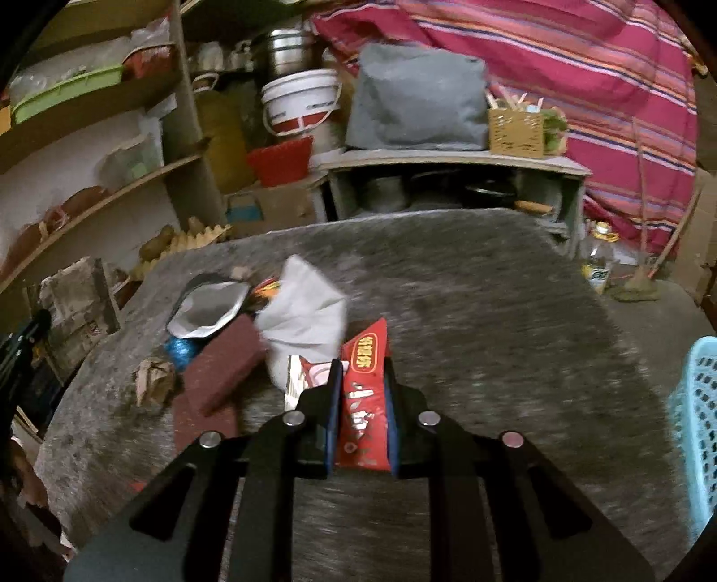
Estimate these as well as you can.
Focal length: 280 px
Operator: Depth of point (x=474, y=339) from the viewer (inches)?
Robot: 8.3 inches
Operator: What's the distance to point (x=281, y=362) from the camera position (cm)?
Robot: 19.9 centimetres
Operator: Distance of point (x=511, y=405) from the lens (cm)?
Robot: 15.6 centimetres
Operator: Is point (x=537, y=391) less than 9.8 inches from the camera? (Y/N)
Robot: Y
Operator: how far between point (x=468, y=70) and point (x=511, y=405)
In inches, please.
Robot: 30.9 inches
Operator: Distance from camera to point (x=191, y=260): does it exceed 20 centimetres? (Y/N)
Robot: Y
